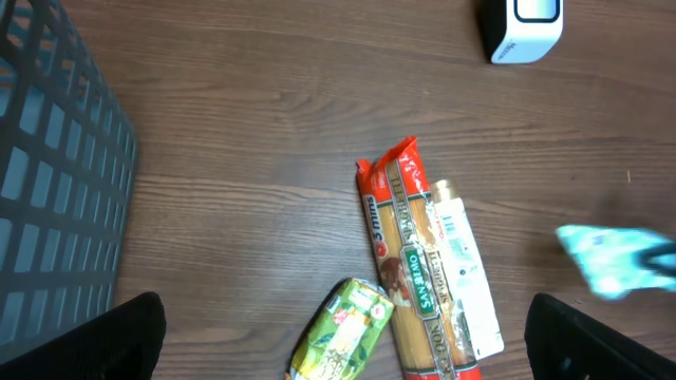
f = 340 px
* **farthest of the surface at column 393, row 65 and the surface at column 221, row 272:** the surface at column 393, row 65
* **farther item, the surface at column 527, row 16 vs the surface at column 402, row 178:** the surface at column 527, row 16
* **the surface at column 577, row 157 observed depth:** 49.9 cm
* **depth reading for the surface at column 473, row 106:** 48.8 cm
